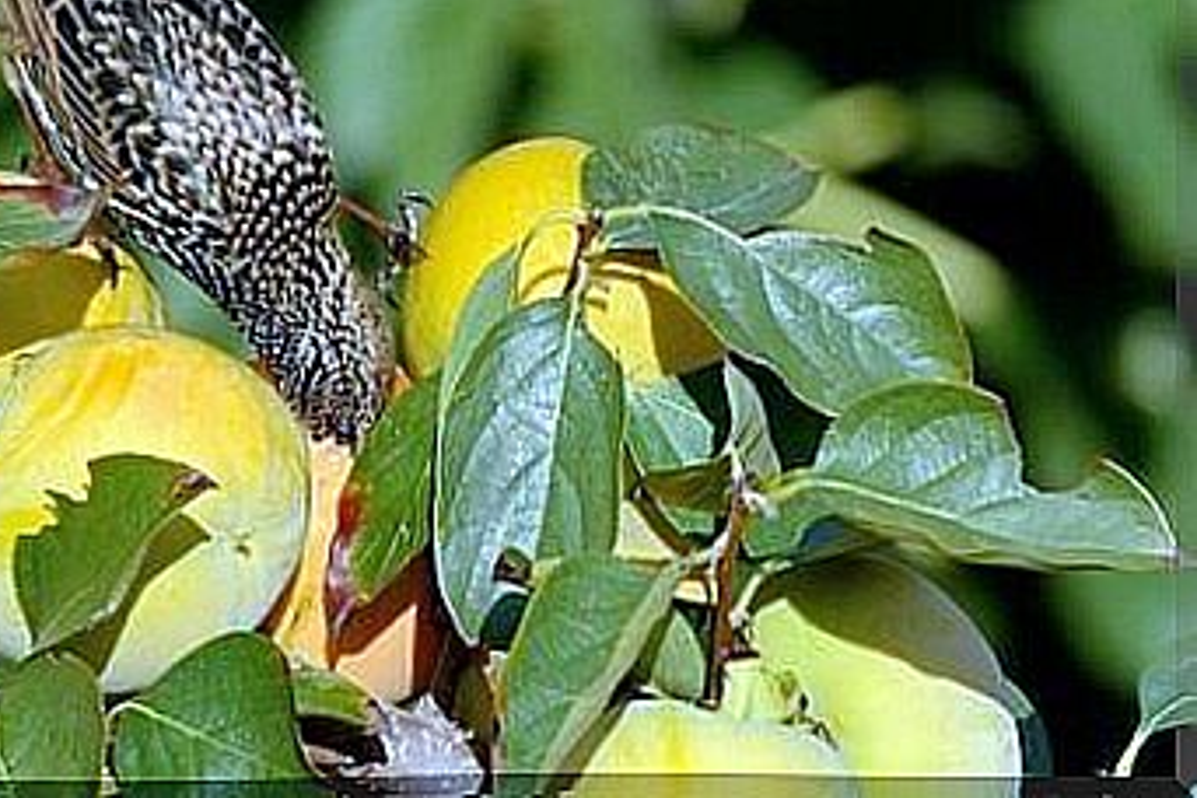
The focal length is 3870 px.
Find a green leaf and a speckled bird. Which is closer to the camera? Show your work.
Green leaf: at (960, 488), depth ≈ 70.0 cm
Speckled bird: at (166, 99), depth ≈ 84.7 cm
Compare the depths: 70.0 < 84.7
Closer to the camera: green leaf
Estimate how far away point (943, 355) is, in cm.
73.4
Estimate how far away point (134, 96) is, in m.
0.84
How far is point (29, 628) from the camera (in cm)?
70.0
